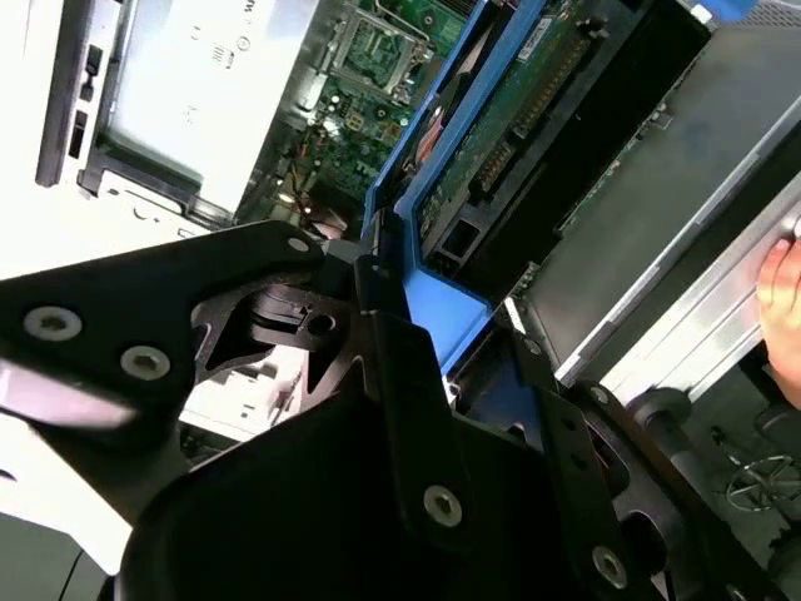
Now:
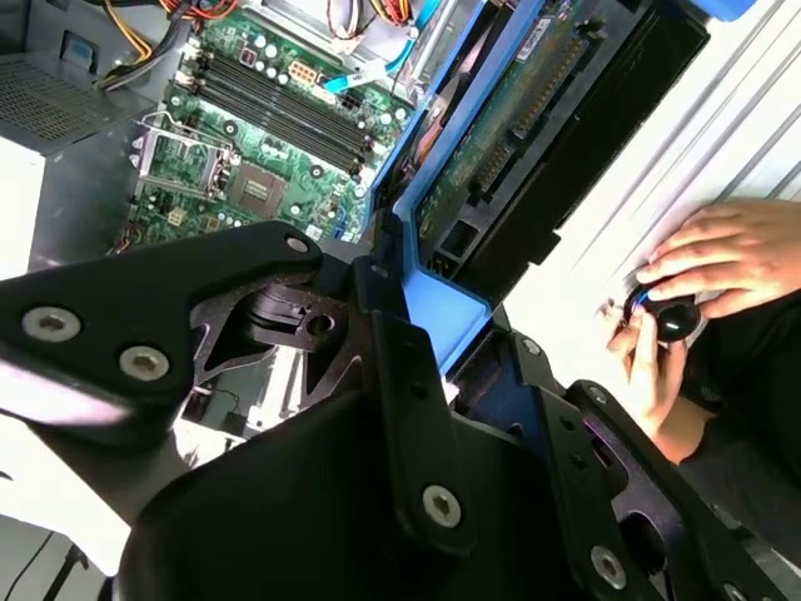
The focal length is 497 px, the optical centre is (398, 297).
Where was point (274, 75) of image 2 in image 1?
out of view
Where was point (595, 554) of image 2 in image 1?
on the gripper
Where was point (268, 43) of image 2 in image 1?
out of view
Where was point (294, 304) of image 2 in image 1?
moved
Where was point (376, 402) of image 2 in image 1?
on the gripper
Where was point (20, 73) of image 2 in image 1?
out of view
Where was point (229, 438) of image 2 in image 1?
hidden
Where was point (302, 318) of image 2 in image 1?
moved
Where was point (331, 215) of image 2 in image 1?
hidden
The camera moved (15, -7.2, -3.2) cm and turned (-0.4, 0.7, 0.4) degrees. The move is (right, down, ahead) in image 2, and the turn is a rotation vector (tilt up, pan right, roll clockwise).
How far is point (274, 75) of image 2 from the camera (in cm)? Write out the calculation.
Match in image 1: out of view, so can't triangulate
Depth ≈ 36.0 cm
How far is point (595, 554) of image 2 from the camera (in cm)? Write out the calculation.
Match in image 1: it moves with the camera, so can't triangulate
Depth ≈ 7.0 cm
